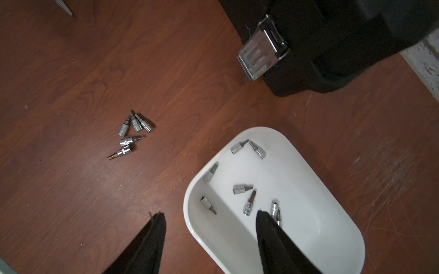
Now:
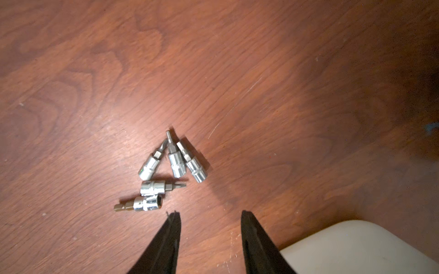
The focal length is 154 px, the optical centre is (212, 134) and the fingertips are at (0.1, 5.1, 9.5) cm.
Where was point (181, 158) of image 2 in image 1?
[138, 121]
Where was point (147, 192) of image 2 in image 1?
[123, 143]
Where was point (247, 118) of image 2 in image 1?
[168, 97]
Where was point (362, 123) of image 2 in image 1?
[224, 87]
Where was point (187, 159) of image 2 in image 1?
[141, 121]
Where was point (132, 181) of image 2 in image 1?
[116, 142]
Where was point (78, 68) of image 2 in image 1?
[85, 92]
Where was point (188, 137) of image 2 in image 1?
[141, 112]
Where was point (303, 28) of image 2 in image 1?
[182, 54]
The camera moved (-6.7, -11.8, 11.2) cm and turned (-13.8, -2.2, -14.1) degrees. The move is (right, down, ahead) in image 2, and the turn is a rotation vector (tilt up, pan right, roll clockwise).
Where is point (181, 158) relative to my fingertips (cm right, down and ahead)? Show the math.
Match in image 1: (138, 121)
Lens distortion: small
With the camera's turn undone = (138, 121) rotated by (13.8, 2.2, 14.1) degrees = (151, 65)
Shift in y = 65 - 158 = -93 px
Pixels from centre = 65 - 134 = -69 px
Depth = (focal length * move down - pixels from centre * move ahead) / shift = (154 * (-11.8) - (-69) * 11.2) / (-93) = (-1817.2 - (-772.8)) / (-93) = -1044.4 / (-93) = 11.2 cm
Right of the camera ≈ -2.2 cm
Down from the camera ≈ 1.6 cm
From the fingertips = (right, down, depth) - fingertips = (-2.2, 1.6, 11.2) - (0.1, 5.1, 9.5) = (-2.3, -3.5, 1.7) cm
Would the fingertips close on that exact spot? no
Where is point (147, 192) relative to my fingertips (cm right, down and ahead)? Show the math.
Match in image 1: (123, 143)
Lens distortion: small
With the camera's turn undone = (123, 143) rotated by (13.8, 2.2, 14.1) degrees = (133, 84)
Shift in y = 84 - 192 = -108 px
Pixels from centre = 84 - 134 = -50 px
Depth = (focal length * move down - pixels from centre * move ahead) / shift = (154 * (-11.8) - (-50) * 11.2) / (-108) = (-1817.2 - (-560)) / (-108) = -1257.2 / (-108) = 11.6 cm
Right of the camera ≈ -4.9 cm
Down from the camera ≈ 4.1 cm
From the fingertips = (right, down, depth) - fingertips = (-4.9, 4.1, 11.6) - (0.1, 5.1, 9.5) = (-5.0, -1.0, 2.1) cm
Would the fingertips close on that exact spot? no
